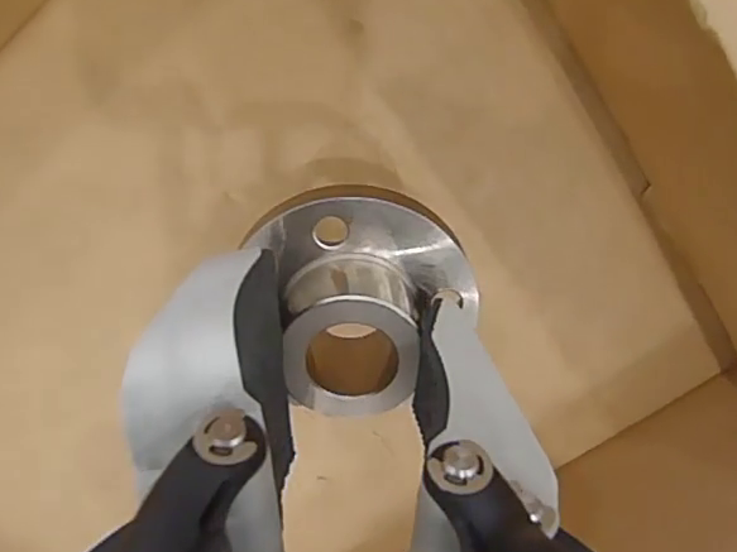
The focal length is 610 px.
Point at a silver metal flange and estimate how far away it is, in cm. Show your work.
Pixel: (360, 259)
Edges: (338, 188), (401, 401)
Apparent size = √((401 − 338)² + (401 − 188)²) = 222 px
Actual size ≈ 4.9 cm
Distance = focal length × actual size ÷ apparent size = 610 × 4.9 ÷ 222 = 13.5 cm
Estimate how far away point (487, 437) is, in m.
0.096
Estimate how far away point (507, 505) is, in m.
0.084
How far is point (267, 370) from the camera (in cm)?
10.6
